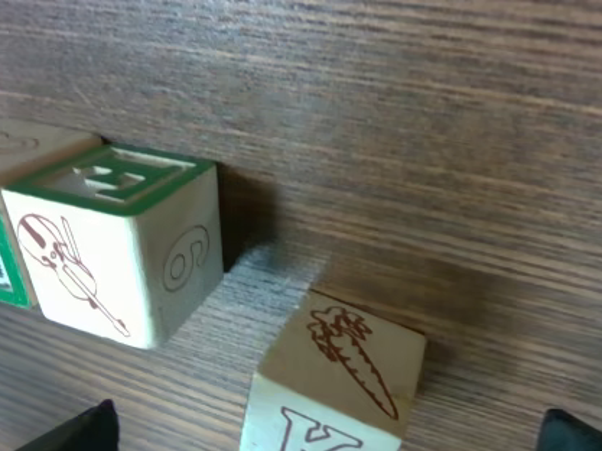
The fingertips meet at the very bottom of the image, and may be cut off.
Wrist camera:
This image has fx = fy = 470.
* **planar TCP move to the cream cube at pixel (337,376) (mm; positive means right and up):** (2, 13)
